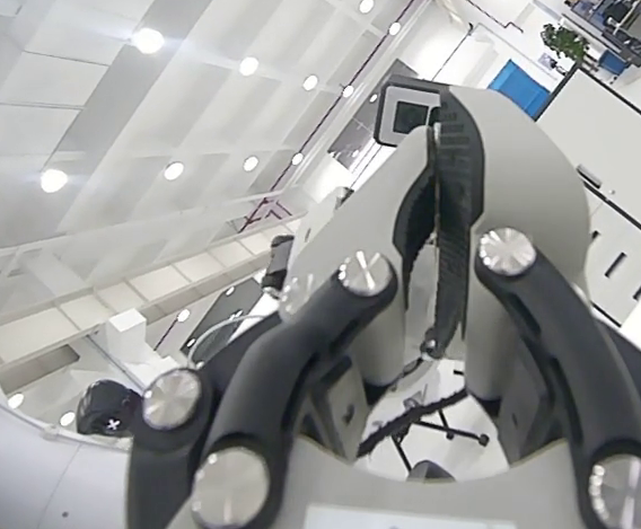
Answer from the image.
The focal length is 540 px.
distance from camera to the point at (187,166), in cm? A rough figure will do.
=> Its depth is about 634 cm.
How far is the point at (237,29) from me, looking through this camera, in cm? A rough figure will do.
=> Looks like 522 cm.
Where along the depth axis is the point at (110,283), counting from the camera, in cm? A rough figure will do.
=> Approximately 674 cm.
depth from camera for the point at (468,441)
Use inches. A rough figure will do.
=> The depth is 116 in.
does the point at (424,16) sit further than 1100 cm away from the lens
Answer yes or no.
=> no
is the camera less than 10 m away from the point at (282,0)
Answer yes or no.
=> yes
